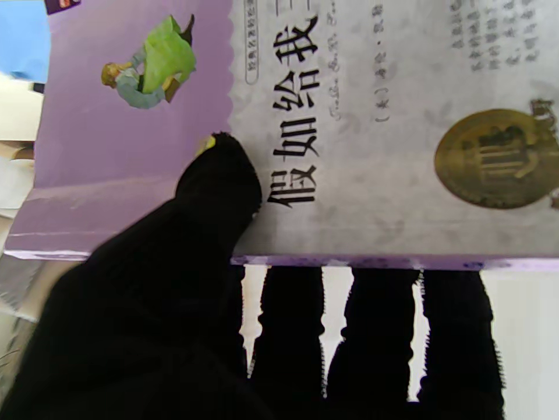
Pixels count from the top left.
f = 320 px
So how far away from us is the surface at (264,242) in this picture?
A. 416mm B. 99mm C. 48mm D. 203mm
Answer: B
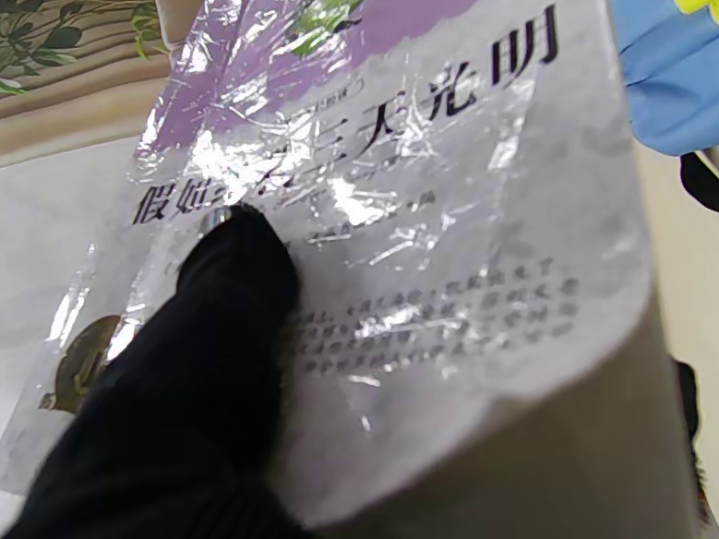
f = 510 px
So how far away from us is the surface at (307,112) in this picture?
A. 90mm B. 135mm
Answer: B
